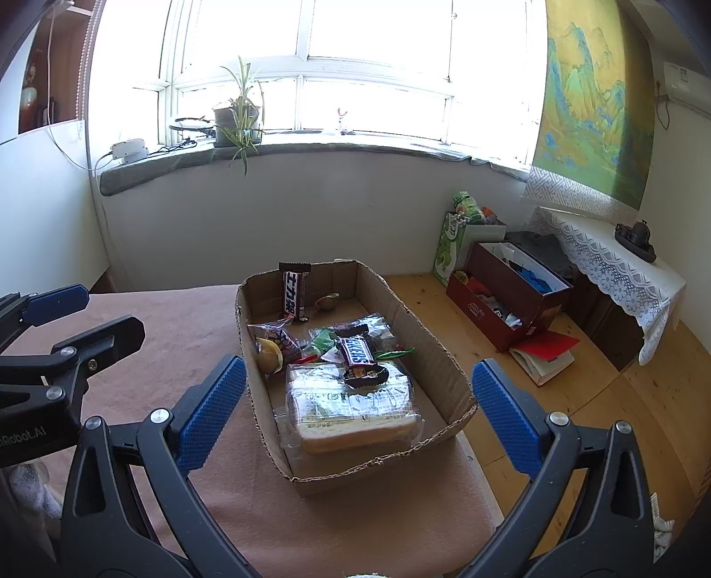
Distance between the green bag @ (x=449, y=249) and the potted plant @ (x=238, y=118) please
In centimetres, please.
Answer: Around 73.7 cm.
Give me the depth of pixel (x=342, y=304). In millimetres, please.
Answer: It's roughly 389 mm from the lens.
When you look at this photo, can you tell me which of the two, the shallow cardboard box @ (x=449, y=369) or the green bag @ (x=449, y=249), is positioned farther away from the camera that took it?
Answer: The farther one is the green bag.
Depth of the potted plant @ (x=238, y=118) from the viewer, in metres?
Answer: Depth: 0.503 m.
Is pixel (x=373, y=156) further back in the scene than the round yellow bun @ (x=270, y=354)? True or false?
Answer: true
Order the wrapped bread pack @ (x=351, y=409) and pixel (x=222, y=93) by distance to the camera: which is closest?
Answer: The wrapped bread pack @ (x=351, y=409) is closest.
